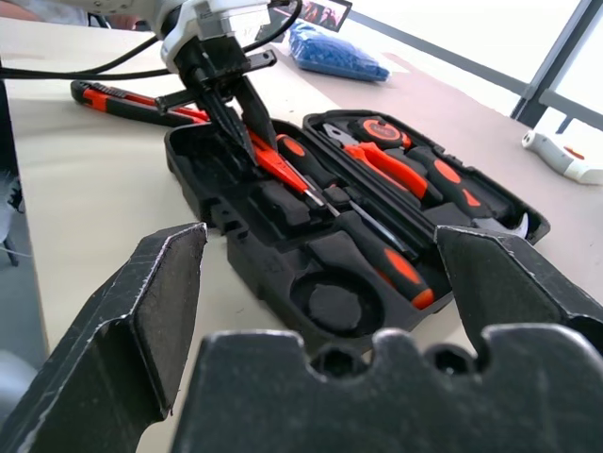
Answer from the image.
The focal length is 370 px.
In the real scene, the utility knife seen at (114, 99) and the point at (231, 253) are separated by 22.5 centimetres, point to point.
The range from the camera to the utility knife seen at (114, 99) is 35.6 centimetres.
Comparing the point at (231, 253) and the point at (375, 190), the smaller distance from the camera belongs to the point at (231, 253).
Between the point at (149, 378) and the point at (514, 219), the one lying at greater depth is the point at (514, 219).
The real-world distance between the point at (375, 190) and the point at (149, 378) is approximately 27.5 centimetres.
